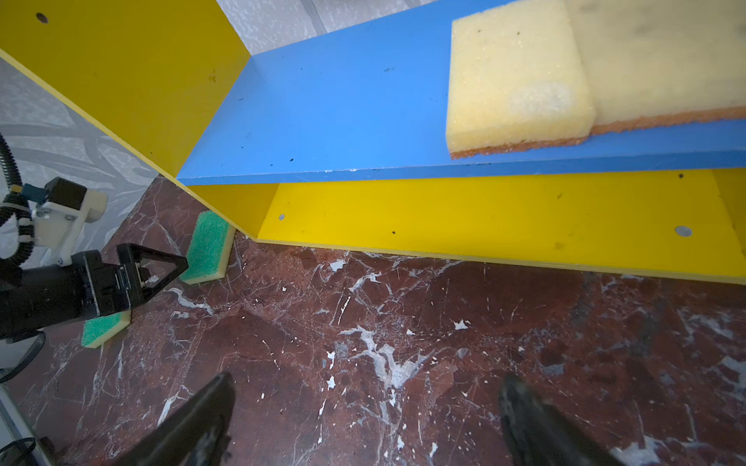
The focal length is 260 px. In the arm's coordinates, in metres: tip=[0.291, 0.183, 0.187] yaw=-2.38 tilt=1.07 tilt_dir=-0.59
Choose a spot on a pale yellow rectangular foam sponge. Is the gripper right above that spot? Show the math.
Pale yellow rectangular foam sponge: at (661, 51)
Spot straight below the gripper: (431, 399)
Offset right in the image ≈ 0.154 m
Offset up in the image ≈ 0.132 m
Image right, in the arm's axes = (cos(yaw), sin(yaw)) = (cos(-2.38), sin(-2.38)) = (-0.724, -0.690)
Image up, in the arm's axes = (-sin(yaw), cos(yaw)) = (0.690, -0.724)
Move = offset right · image right + offset up · image up = 0.154 · (-0.724, -0.690) + 0.132 · (0.690, -0.724) = (-0.020, -0.202) m
Goal = tip + move = (0.291, 0.183) + (-0.020, -0.202) = (0.271, -0.019) m
Length of the move = √((-0.020)² + (-0.202)²) = 0.203 m
Lined up (within 0.02 m)? 0.203 ≥ 0.02, so no
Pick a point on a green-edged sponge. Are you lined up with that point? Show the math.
Green-edged sponge: at (211, 245)
Spot straight below the gripper: (431, 399)
Offset right in the image ≈ -0.301 m
Offset up in the image ≈ 0.194 m
Image right, in the arm's axes = (cos(yaw), sin(yaw)) = (cos(-2.38), sin(-2.38)) = (-0.724, -0.690)
Image up, in the arm's axes = (-sin(yaw), cos(yaw)) = (0.690, -0.724)
Move = offset right · image right + offset up · image up = -0.301 · (-0.724, -0.690) + 0.194 · (0.690, -0.724) = (0.352, 0.067) m
Goal = tip + move = (0.291, 0.183) + (0.352, 0.067) = (0.643, 0.250) m
Length of the move = √(0.352² + 0.067²) = 0.358 m
Lined up (within 0.02 m)? 0.358 ≥ 0.02, so no
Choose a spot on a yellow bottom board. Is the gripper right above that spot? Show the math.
Yellow bottom board: at (602, 222)
Spot straight below the gripper: (431, 399)
Offset right in the image ≈ 0.177 m
Offset up in the image ≈ 0.130 m
Image right, in the arm's axes = (cos(yaw), sin(yaw)) = (cos(-2.38), sin(-2.38)) = (-0.724, -0.690)
Image up, in the arm's axes = (-sin(yaw), cos(yaw)) = (0.690, -0.724)
Move = offset right · image right + offset up · image up = 0.177 · (-0.724, -0.690) + 0.130 · (0.690, -0.724) = (-0.038, -0.216) m
Goal = tip + move = (0.291, 0.183) + (-0.038, -0.216) = (0.253, -0.033) m
Length of the move = √((-0.038)² + (-0.216)²) = 0.219 m
Lined up (within 0.02 m)? 0.219 ≥ 0.02, so no
